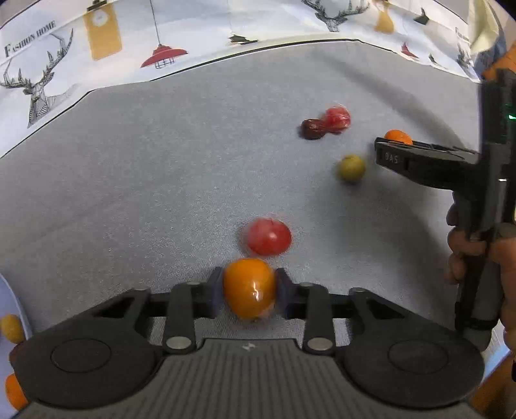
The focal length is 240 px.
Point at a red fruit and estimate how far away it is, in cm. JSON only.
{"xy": [269, 238], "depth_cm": 15.7}
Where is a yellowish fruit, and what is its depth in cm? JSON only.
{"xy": [352, 169], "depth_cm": 19.9}
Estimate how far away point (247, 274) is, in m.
0.128
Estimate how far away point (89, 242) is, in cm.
16.7
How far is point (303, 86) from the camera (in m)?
0.276
